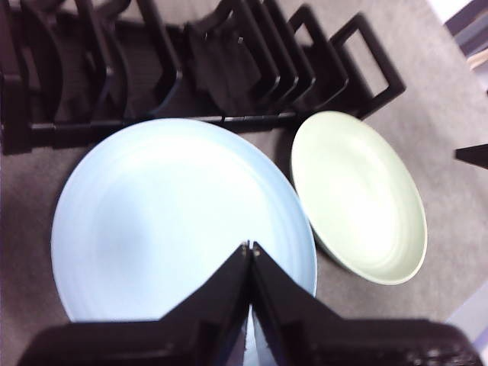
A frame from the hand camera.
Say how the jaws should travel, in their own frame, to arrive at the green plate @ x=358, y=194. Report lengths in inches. It's 5.0 in right, 3.3 in down and 10.3 in forward in the gripper's frame.
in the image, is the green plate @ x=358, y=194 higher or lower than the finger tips The green plate @ x=358, y=194 is higher in the image.
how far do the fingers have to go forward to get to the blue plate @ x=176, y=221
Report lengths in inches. The blue plate @ x=176, y=221: 5.1 in.
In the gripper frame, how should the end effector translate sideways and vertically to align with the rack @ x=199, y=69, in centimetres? In the gripper's frame, pointing the fingers straight at the rack @ x=199, y=69 calls for a shift of 4.8 cm left and 5.8 cm up.
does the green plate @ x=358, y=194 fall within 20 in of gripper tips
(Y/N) Y.
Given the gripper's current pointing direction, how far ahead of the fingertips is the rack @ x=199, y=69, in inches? Approx. 9.2 in.
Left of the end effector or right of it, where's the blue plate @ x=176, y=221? Easy: left.
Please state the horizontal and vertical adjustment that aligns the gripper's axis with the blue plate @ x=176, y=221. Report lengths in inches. To line the gripper up with the blue plate @ x=176, y=221 in its own frame, it should move 2.3 in left and 2.0 in down.
